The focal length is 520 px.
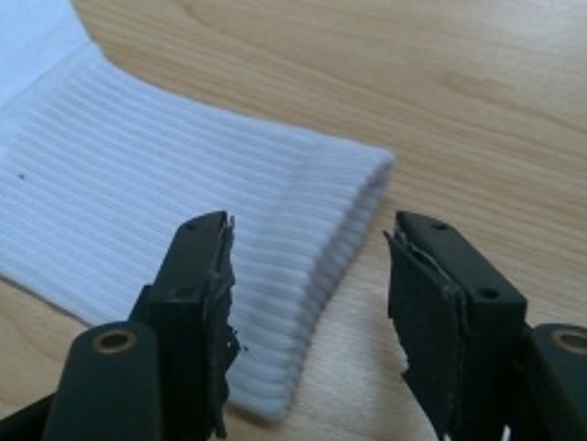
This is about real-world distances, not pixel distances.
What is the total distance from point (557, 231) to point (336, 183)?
0.189 ft

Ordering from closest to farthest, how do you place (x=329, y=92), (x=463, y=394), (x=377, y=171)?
1. (x=463, y=394)
2. (x=377, y=171)
3. (x=329, y=92)

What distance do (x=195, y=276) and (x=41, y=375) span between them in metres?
0.076

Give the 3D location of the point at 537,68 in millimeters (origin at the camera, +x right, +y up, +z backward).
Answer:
(73, 46, -160)

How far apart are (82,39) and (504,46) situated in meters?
0.139

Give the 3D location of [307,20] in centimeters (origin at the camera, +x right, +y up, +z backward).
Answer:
(0.5, 6.7, -17.4)

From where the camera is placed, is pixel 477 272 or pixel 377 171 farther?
pixel 377 171

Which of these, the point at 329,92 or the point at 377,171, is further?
the point at 329,92

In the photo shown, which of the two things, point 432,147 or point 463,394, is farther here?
point 432,147

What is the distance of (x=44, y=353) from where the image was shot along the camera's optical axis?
0.423 feet

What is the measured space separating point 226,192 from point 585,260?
9.4 centimetres

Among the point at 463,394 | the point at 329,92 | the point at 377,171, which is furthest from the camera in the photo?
the point at 329,92

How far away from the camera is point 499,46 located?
0.165 m

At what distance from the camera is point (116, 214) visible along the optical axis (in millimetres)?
146

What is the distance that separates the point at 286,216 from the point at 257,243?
1.1cm

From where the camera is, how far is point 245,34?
173mm

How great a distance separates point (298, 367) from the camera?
4.80 inches

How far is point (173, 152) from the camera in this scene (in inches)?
6.06

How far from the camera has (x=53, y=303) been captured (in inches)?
5.31

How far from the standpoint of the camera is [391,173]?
14.7 centimetres

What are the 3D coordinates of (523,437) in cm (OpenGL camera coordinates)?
(3.1, -2.9, -7.1)

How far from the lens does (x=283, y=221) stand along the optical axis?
13.6 cm

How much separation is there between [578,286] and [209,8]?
0.466 ft
